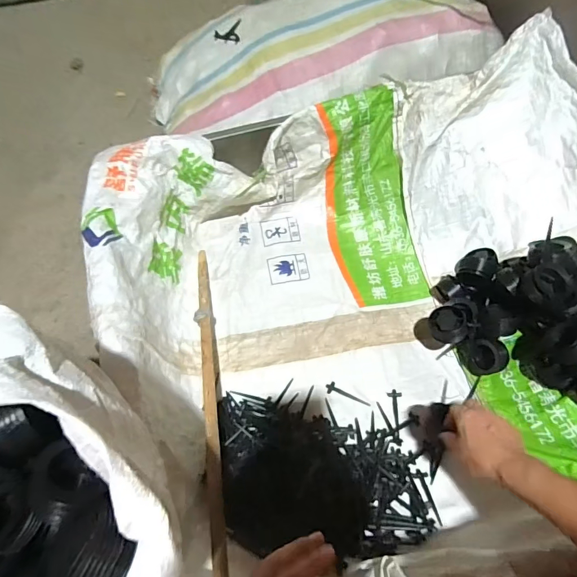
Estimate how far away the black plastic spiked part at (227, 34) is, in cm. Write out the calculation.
Endpoints: (213, 36), (239, 36)
True size ≈ 6.4 cm
Apparent size = 239 − 213 = 26 px
Focal length ≈ 410 px
Distance = focal length × true size / apparent size = 410 × 6.4 / 26 = 100.9 cm
